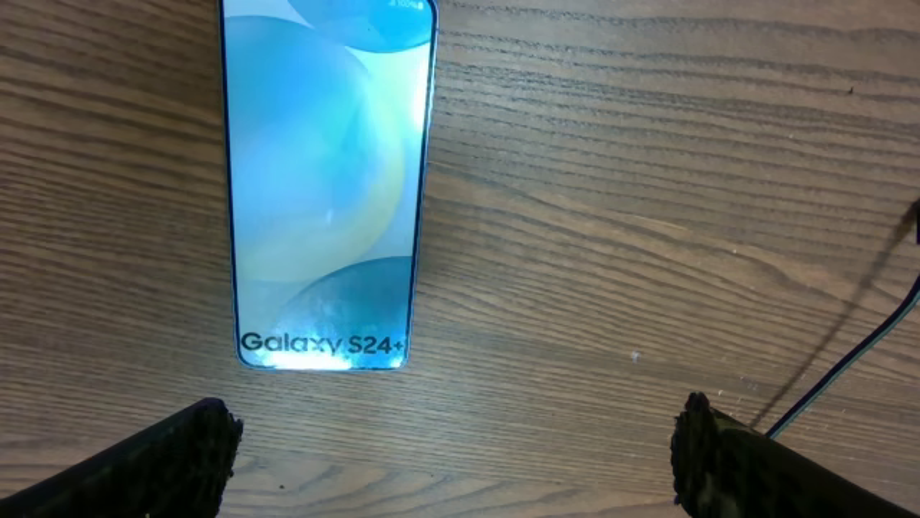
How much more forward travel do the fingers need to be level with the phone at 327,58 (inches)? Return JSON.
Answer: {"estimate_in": 4.3}
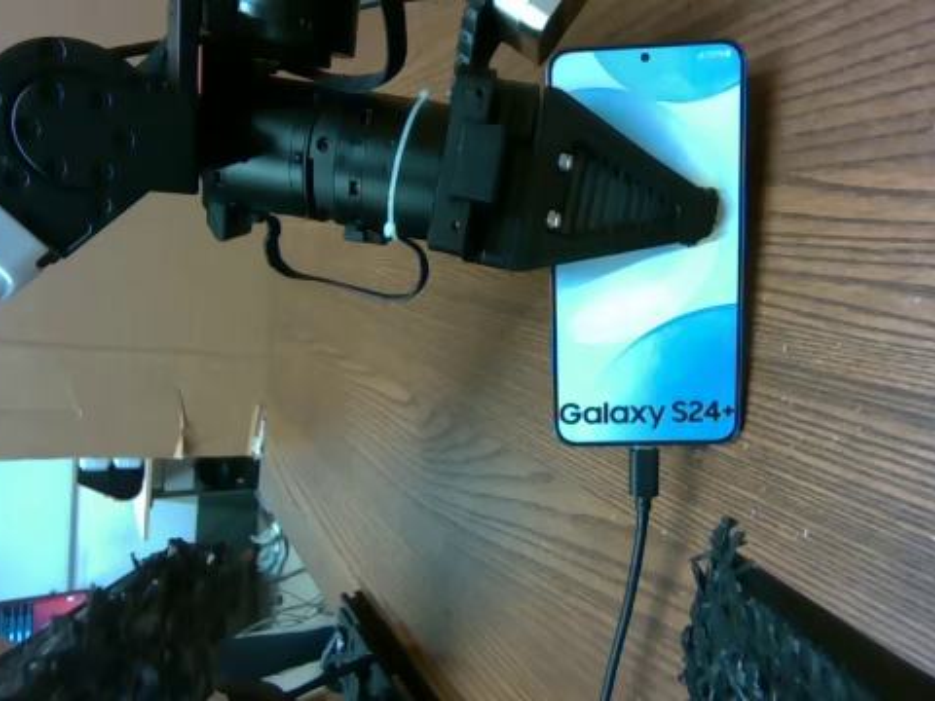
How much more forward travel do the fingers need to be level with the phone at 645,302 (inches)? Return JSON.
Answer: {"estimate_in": 6.9}
